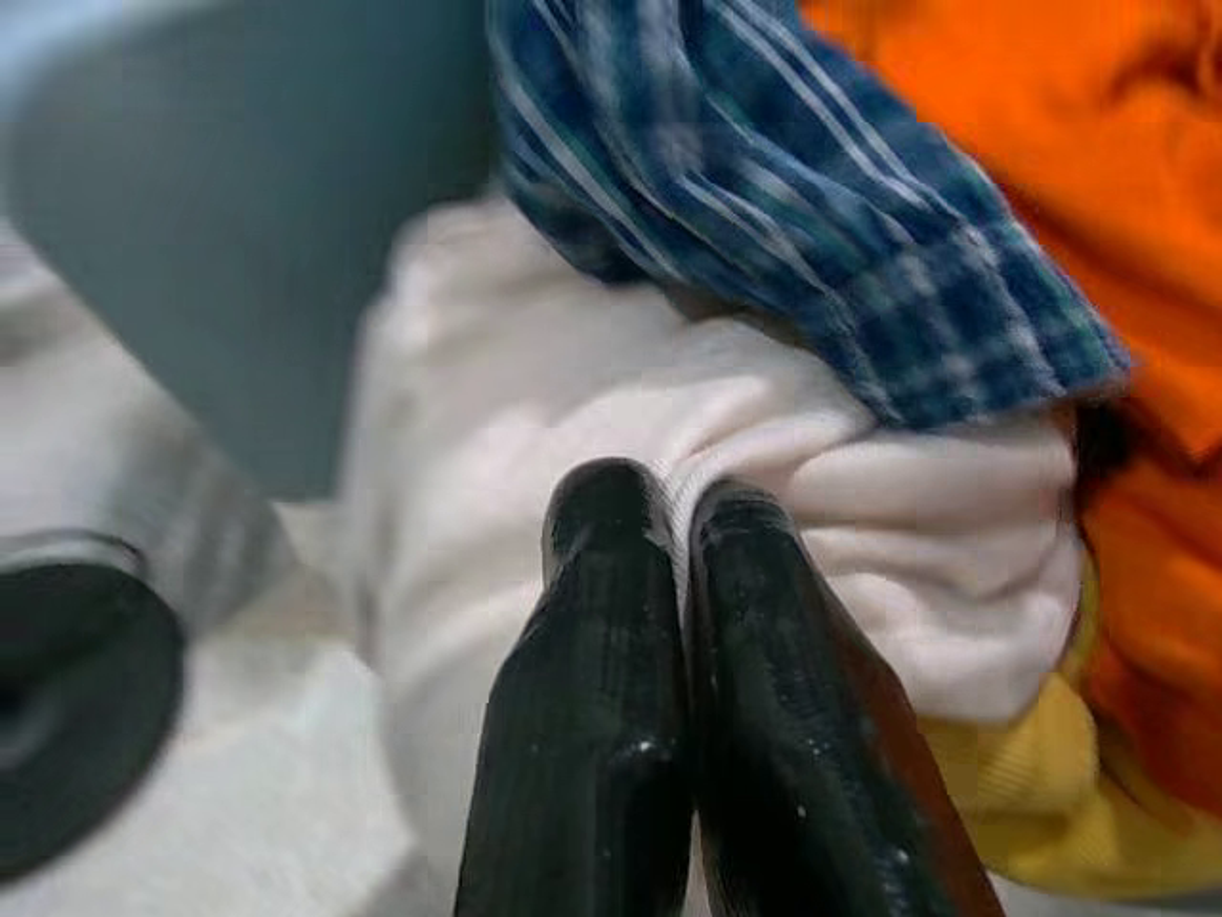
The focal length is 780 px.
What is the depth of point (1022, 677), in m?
0.137
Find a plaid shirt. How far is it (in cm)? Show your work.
Position in the image: (697, 144)
Edges: (489, 36), (1126, 355)
Size in pixels = √((1126 − 489)² + (355 − 36)²) = 712 px
Physical size ≈ 13.4 cm
Depth = focal length × physical size ÷ size in pixels = 780 × 13.4 ÷ 712 = 14.7 cm
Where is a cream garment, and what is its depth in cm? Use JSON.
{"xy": [510, 371], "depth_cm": 17.7}
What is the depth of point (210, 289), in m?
0.246
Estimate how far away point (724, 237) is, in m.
0.135
